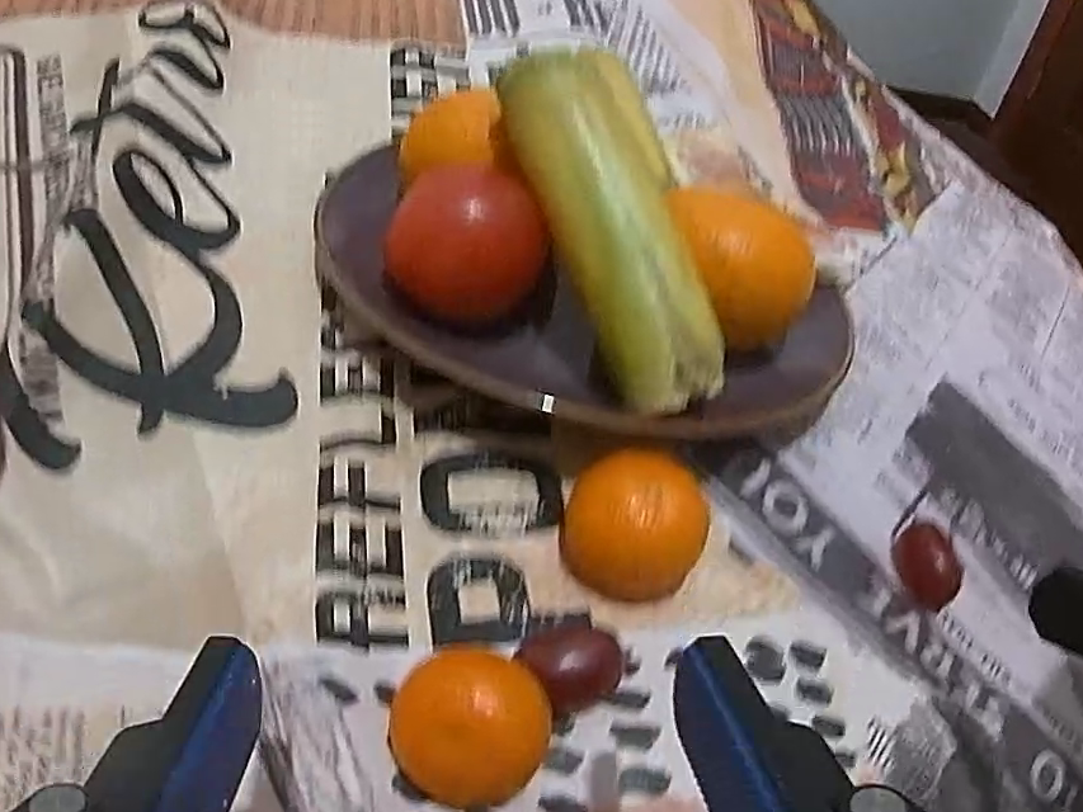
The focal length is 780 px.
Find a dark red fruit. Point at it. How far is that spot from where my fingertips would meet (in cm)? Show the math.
Where the fingertips would meet: at (471, 653), depth ≈ 13.1 cm
Dark red fruit: at (573, 664), depth ≈ 17.3 cm
Ahead = object depth - fingertip depth = 17.3 - 13.1 = 4.2 cm
Right of the fingertips ≈ 2.3 cm
Down from the fingertips ≈ 1.4 cm
Straight-line distance = √(ahead² + right² + down²) = √(4.2² + 2.3² + 1.4²) = 5.0 cm
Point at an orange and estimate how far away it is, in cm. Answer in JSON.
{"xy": [470, 726], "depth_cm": 15.0}
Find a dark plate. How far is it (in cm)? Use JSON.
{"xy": [507, 368], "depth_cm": 22.3}
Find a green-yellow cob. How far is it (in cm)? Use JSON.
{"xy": [610, 227], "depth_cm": 20.1}
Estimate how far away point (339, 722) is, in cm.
17.0
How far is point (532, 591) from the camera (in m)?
0.200
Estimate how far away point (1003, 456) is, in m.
0.256
